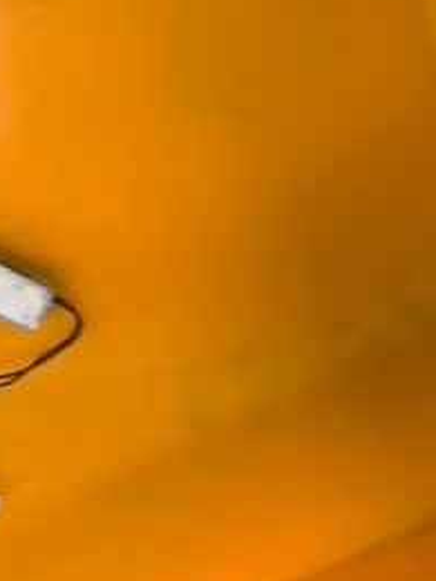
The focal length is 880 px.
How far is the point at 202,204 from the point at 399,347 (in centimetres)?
6.1

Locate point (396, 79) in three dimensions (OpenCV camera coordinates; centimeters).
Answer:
(3.8, -4.5, 19.7)

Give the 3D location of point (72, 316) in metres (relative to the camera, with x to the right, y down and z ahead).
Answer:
(-0.034, 0.006, 0.202)

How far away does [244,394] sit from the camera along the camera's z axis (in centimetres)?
21.6

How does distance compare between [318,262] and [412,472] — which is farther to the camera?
[412,472]

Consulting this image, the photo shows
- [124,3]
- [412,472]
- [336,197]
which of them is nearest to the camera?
[124,3]

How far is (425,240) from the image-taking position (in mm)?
210

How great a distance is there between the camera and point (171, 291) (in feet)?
0.670

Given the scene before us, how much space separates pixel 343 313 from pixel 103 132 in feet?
0.232

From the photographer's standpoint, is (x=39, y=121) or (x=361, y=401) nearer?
(x=39, y=121)

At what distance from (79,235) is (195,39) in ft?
0.161

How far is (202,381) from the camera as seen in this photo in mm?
213

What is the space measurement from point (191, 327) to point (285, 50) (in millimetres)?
65

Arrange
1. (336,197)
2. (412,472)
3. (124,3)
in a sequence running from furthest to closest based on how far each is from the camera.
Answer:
1. (412,472)
2. (336,197)
3. (124,3)

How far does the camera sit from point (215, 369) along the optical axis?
0.697ft

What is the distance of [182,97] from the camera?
19.0 cm

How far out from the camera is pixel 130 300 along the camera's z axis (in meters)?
0.203

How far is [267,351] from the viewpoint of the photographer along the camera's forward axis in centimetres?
21.3

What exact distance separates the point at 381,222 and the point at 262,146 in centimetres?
3.3

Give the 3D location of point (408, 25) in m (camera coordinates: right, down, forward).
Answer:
(0.040, -0.056, 0.193)

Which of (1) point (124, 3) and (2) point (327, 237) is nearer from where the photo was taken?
(1) point (124, 3)

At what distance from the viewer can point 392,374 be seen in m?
0.220
